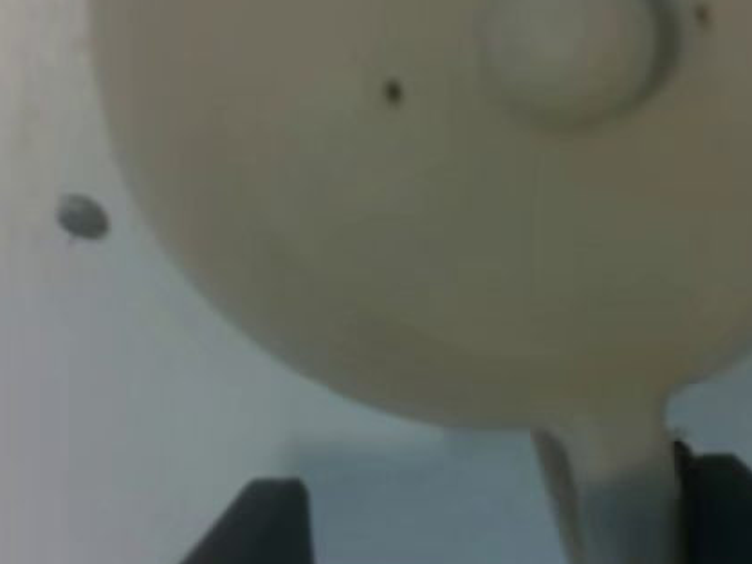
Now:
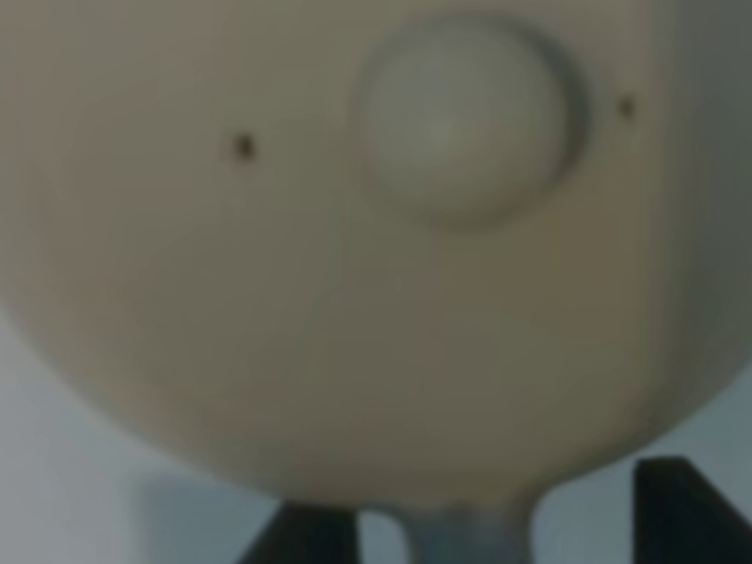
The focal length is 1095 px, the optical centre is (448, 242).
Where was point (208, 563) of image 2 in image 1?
[383, 556]
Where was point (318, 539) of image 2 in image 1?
on the gripper
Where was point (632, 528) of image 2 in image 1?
on the gripper
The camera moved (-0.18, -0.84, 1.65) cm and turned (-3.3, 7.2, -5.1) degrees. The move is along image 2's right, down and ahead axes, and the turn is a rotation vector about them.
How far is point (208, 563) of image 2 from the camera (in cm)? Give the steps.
Same point in image 1: (383, 556)
Lens distortion: small
Corrected for the turn = (383, 556) rotated by (3.3, -7.2, 5.1) degrees = (220, 480)
Disparity in y = 480 - 563 = -83 px
Pixels from centre = 480 - 242 = 238 px
Depth = (focal length × move down - pixels from centre × move ahead) / disparity = (1095 × (-0.84) - 238 × 1.65) / (-83) = (-919.8 - 392.7) / (-83) = -1312.5 / (-83) = 15.8 cm
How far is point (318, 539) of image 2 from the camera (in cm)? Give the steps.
Same point in image 1: it moves with the camera, so can't triangulate
Estimated depth ≈ 9.9 cm
